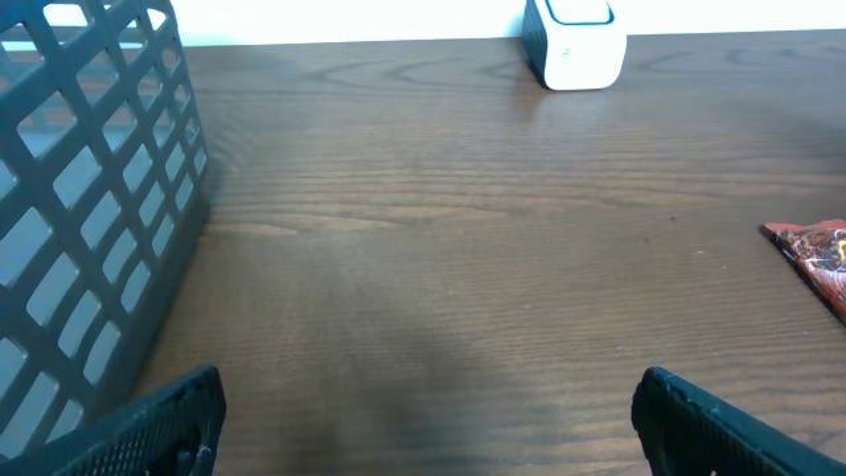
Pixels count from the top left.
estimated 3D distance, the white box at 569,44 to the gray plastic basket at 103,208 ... 41.9 cm.
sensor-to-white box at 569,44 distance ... 43.3 cm.
